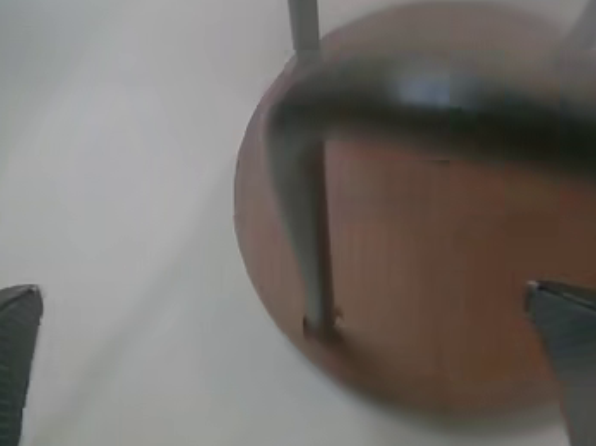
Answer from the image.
### Estimate the camera's range to the spot at pixel (x=264, y=367). Give it in cm. Roughly is fine. Tell me briefly.
Roughly 17cm.

### How much distance lies between the spot at pixel (x=242, y=266) and the spot at pixel (x=438, y=302), point to point, in cm? Roughly is fine. Tell me briefly.
About 5cm, straight-line.

### Which is closest to the camera between the spot at pixel (x=438, y=302) and the spot at pixel (x=211, y=55)? Tell me briefly.
Closer: the spot at pixel (x=438, y=302)

### Measured from the camera, is the spot at pixel (x=16, y=443) farther than the spot at pixel (x=28, y=248)? Return a boolean.
false

### Quick check: how far is the spot at pixel (x=16, y=443) from the spot at pixel (x=211, y=55), in cm? Roughly is fine. Tell me briefly.
13cm

